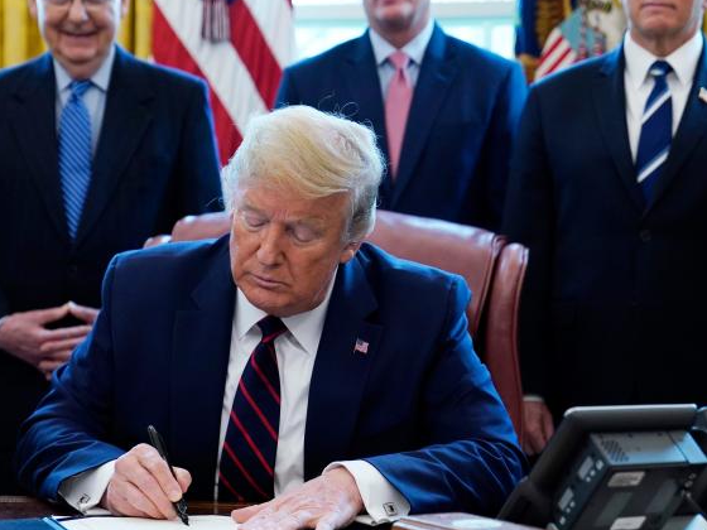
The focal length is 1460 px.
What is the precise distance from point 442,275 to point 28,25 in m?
3.02

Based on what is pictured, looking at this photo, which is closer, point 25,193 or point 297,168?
point 297,168

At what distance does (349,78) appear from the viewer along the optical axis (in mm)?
4099

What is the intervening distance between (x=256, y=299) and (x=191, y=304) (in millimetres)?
168

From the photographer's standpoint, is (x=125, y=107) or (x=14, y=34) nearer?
(x=125, y=107)

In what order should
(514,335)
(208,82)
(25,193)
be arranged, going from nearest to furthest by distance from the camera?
(514,335)
(25,193)
(208,82)

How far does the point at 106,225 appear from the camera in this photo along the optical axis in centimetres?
385

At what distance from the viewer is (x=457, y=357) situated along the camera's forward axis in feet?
8.96

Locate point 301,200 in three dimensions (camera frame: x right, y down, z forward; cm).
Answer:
(-9, -11, 253)

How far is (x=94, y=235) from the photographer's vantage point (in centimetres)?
385

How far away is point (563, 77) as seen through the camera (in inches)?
156

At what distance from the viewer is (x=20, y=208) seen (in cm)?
387

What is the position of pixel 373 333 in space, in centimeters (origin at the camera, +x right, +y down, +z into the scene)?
(4, 13, 270)

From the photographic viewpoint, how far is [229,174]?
2637mm

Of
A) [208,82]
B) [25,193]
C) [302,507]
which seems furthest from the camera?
[208,82]

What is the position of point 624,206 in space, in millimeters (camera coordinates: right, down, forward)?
(694, -151, 3790)

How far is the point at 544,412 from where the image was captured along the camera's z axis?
3786 millimetres

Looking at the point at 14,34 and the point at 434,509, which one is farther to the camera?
the point at 14,34

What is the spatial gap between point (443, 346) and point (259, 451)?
15.7 inches

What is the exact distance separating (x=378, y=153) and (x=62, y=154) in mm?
1497

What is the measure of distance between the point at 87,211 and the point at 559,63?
1917 millimetres

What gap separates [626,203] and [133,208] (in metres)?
1.29

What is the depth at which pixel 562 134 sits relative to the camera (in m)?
3.85
